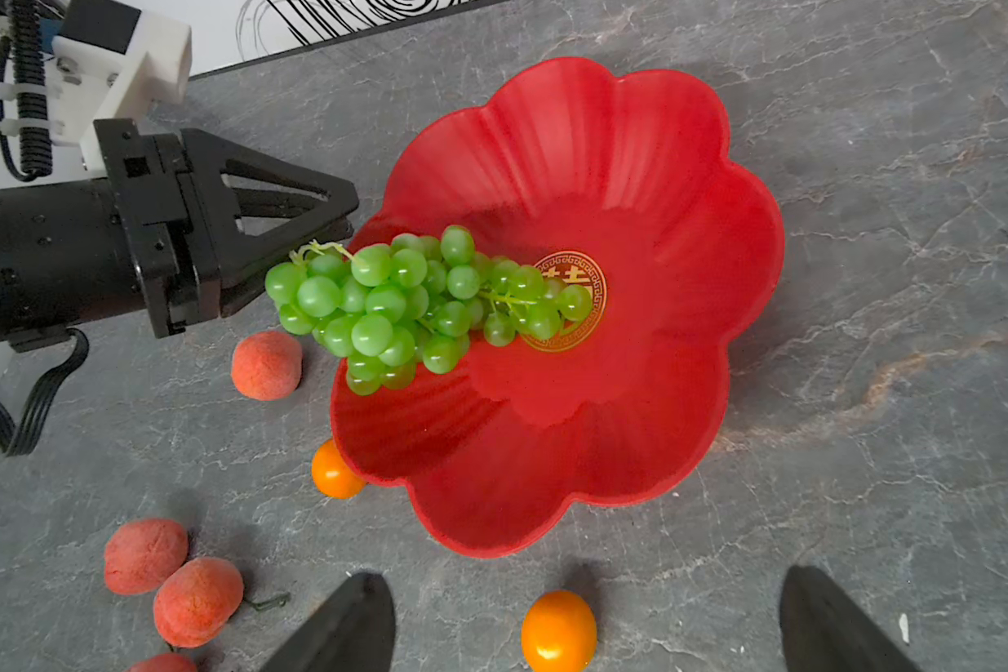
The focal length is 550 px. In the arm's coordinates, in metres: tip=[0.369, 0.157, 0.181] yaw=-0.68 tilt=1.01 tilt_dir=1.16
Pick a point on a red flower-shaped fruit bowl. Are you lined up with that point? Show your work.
Red flower-shaped fruit bowl: pixel (581, 153)
Going straight down, the gripper lands at: (735, 591)
Offset right in the image ≈ -0.059 m
Offset up in the image ≈ 0.225 m
Image right, in the arm's axes = (cos(yaw), sin(yaw)) = (cos(-0.68), sin(-0.68)) = (0.778, -0.629)
Image up, in the arm's axes = (-sin(yaw), cos(yaw)) = (0.629, 0.778)
Move = offset right × image right + offset up × image up = -0.059 × (0.778, -0.629) + 0.225 × (0.629, 0.778) = (0.096, 0.212) m
Goal = tip + move = (0.369, 0.157) + (0.096, 0.212) = (0.465, 0.369) m
Length of the move = √(0.096² + 0.212²) = 0.233 m
Lined up (within 0.02 m)? 0.233 ≥ 0.02, so no
